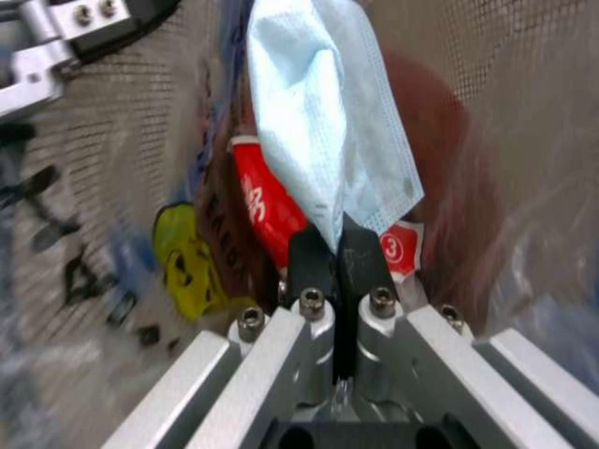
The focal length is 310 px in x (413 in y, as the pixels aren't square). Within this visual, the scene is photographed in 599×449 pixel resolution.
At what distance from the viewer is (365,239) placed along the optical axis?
115mm

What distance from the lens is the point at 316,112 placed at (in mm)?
108

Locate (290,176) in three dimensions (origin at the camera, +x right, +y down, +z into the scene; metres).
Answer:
(-0.004, -0.013, 0.110)

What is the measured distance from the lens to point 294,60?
4.32 inches

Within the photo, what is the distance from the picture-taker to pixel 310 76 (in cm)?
10.9

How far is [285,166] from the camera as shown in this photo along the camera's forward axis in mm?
109

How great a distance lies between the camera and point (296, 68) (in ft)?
0.363

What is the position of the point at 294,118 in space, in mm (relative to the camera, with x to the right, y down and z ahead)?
(-2, -29, 108)

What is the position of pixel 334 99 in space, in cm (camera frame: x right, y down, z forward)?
(1.2, -3.4, 10.9)

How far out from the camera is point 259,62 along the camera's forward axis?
110 millimetres

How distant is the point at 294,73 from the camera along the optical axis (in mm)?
111

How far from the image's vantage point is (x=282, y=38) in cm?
10.8
